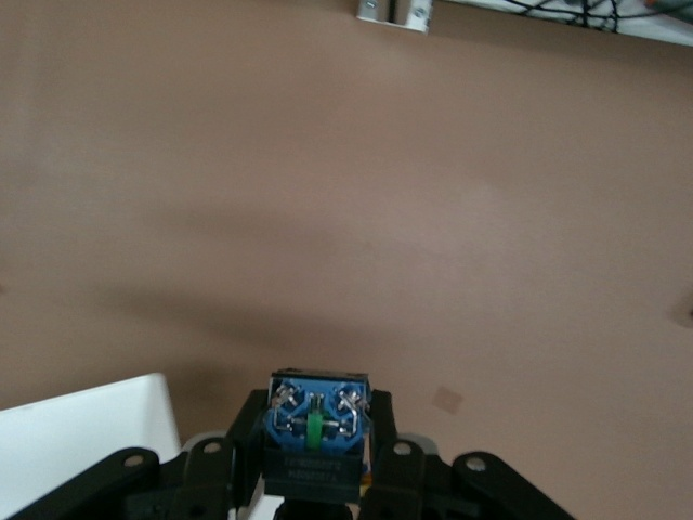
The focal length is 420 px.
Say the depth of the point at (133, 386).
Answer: 11.1 in
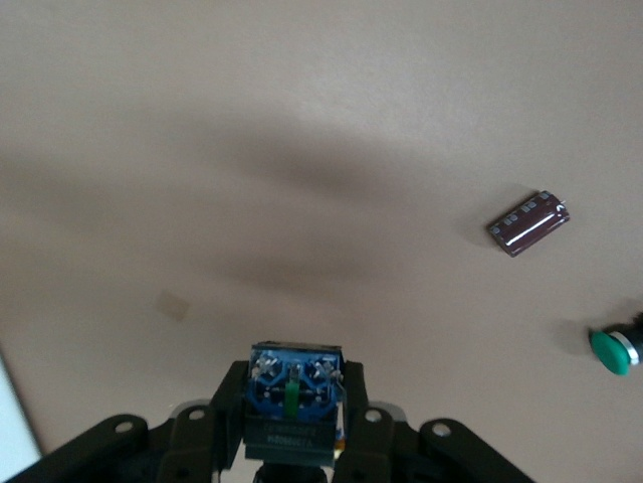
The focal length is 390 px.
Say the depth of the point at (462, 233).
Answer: 12.8 in
